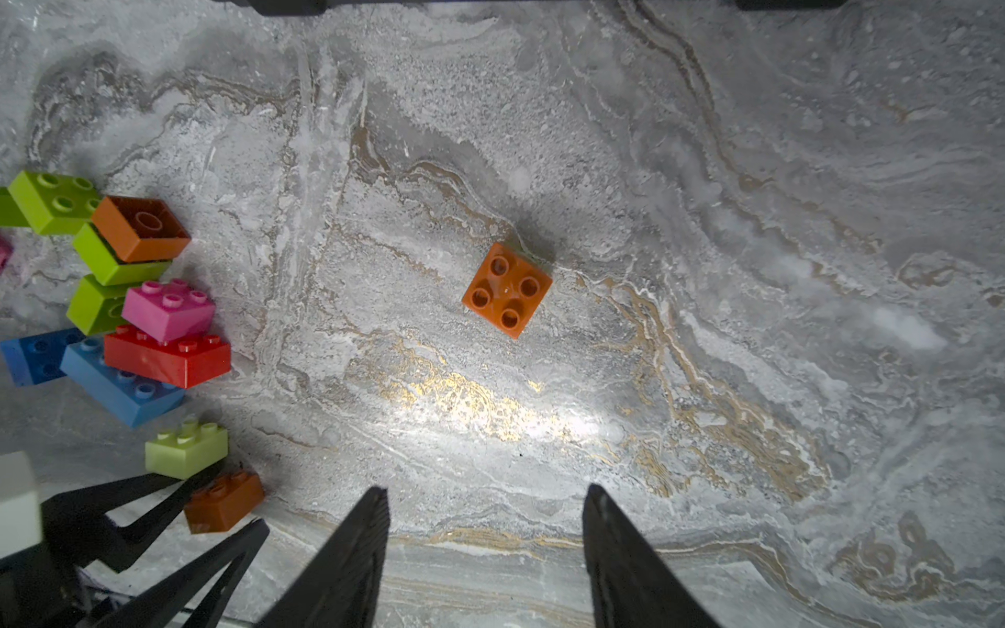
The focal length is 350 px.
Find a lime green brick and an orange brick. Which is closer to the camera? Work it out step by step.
Lime green brick: at (186, 450), depth ≈ 23.0 cm
Orange brick: at (507, 289), depth ≈ 16.1 cm
Compare the depths: 16.1 < 23.0
Closer to the camera: orange brick
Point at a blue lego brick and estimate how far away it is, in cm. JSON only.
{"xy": [134, 397], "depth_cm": 22.7}
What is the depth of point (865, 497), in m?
0.184
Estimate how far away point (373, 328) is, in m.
0.220
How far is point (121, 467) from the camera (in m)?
0.281
